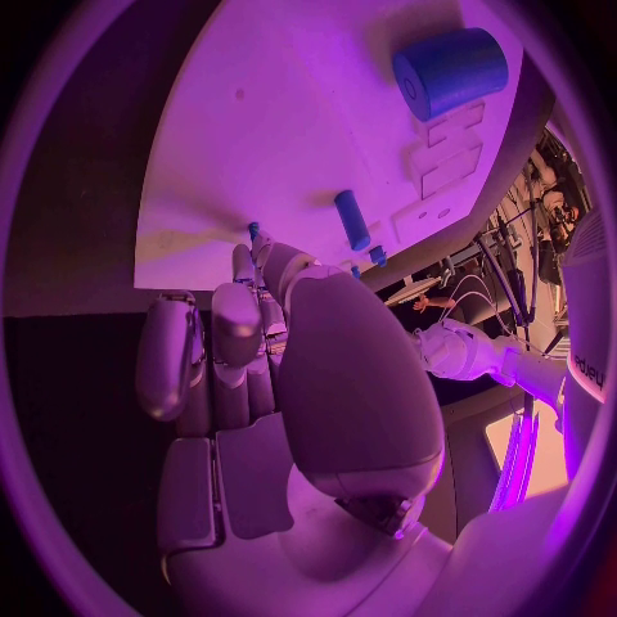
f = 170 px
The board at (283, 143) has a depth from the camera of 85mm.
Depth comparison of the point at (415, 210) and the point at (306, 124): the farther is the point at (415, 210).
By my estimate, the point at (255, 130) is 72mm from the camera.
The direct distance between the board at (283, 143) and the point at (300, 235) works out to 97mm.
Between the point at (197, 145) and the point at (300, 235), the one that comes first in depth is the point at (197, 145).
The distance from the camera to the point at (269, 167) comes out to 97mm.
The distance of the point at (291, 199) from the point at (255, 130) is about 59mm.
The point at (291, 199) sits 129mm from the camera.
